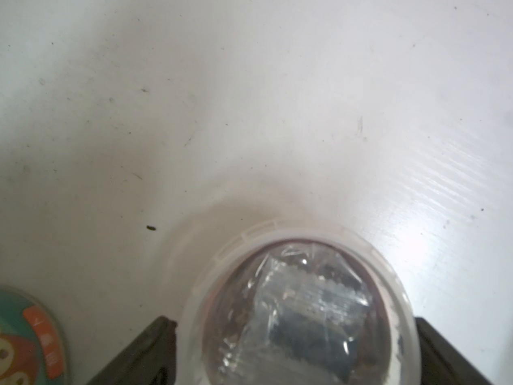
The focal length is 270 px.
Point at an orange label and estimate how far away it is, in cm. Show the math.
Pixel: (41, 325)
Endpoints: (32, 306), (59, 375)
Apparent span = √((59 - 32)² + (375 - 306)²) = 74 px
True span ≈ 3.2 cm
Depth = focal length × true span / apparent span = 270 × 3.2 / 74 = 11.7 cm
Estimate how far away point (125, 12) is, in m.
0.149
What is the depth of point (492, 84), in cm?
15.2
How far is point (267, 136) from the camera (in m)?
0.144
